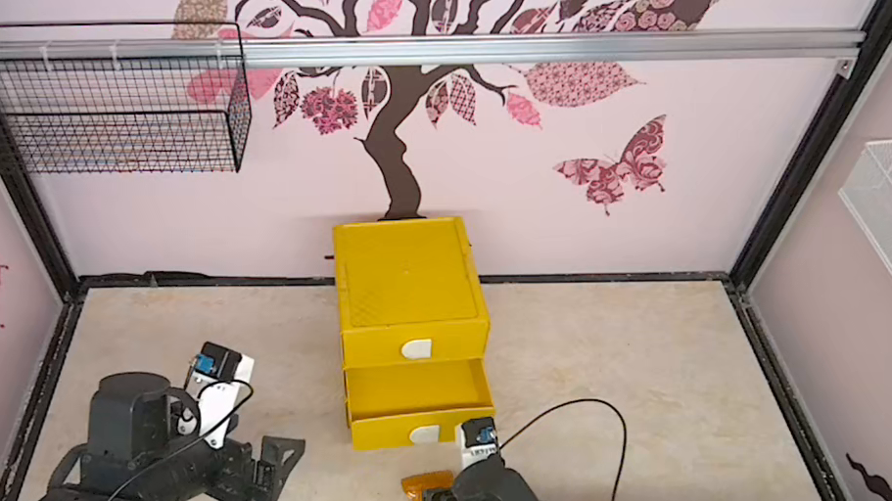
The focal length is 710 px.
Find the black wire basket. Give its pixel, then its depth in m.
(19, 100), 1.070 m
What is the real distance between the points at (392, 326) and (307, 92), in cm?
39.2
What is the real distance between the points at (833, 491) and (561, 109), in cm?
68.1
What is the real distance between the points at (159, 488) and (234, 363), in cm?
13.2
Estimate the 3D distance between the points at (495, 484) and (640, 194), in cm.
69.9
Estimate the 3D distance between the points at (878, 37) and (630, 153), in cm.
33.0
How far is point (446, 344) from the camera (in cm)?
89.7
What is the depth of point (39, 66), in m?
0.933
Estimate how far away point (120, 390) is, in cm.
56.8
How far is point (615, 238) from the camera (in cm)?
120.5
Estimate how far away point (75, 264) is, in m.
1.257
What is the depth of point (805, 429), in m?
1.098
